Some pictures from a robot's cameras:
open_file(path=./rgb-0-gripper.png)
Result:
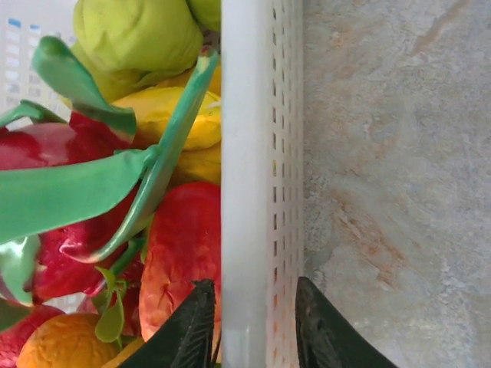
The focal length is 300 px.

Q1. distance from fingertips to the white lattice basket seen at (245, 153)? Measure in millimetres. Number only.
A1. 47

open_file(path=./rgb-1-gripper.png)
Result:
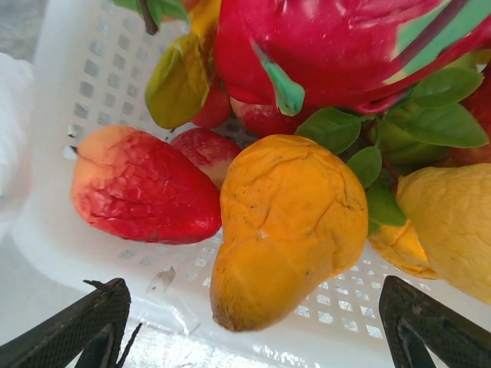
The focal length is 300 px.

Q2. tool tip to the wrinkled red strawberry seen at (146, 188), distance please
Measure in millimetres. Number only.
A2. 66

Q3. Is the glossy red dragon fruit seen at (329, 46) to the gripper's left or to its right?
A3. right

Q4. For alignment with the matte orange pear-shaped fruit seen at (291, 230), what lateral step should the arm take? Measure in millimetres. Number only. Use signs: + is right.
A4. +13

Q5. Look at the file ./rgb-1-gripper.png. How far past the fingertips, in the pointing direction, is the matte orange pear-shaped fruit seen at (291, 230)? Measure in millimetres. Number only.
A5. 17

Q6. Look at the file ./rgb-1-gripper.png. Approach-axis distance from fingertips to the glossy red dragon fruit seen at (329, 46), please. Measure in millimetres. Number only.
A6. 37

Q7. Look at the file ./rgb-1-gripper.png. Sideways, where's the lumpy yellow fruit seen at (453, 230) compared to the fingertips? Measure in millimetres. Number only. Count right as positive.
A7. +70

